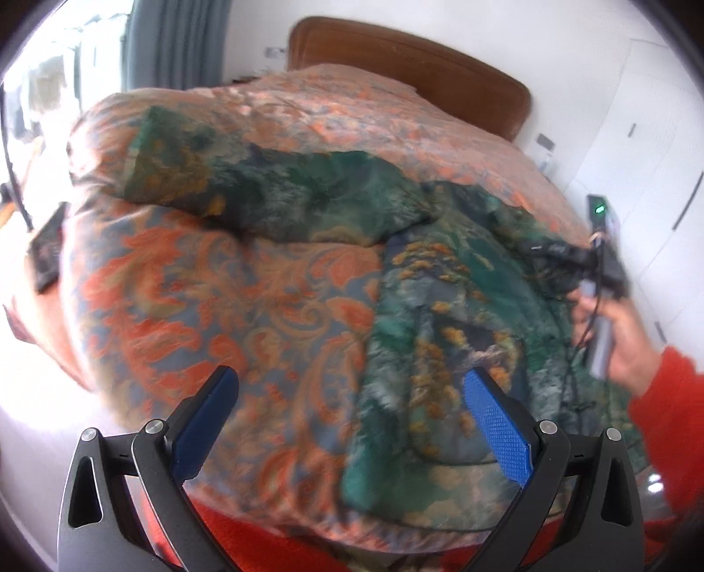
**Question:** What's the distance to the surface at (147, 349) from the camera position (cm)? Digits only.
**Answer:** 14.6

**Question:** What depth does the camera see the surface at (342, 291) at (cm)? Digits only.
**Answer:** 27.7

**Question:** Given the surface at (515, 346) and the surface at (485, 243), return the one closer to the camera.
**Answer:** surface at (515, 346)

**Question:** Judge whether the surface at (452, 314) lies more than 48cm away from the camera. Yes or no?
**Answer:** no

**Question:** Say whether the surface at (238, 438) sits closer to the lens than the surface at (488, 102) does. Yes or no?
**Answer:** yes

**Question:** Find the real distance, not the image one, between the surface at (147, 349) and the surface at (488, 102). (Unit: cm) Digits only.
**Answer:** 214.0

